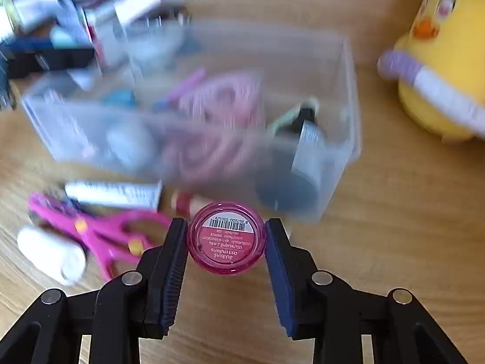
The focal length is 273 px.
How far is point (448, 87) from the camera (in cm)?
15.3
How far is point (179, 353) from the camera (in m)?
0.124
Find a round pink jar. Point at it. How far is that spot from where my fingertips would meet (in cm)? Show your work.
Where the fingertips would meet: pixel (225, 235), depth ≈ 12.9 cm
Round pink jar: pixel (227, 237), depth ≈ 11.1 cm
Forward = object depth - fingertip depth = 11.1 - 12.9 = -1.8 cm
Right of the fingertips ≈ 0.0 cm
Down from the fingertips ≈ -0.5 cm
Straight-line distance = sqrt(forward^2 + right^2 + down^2) = sqrt((-1.8)^2 + 0.0^2 + (-0.5)^2) = 1.9 cm
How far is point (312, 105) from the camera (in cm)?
24.2
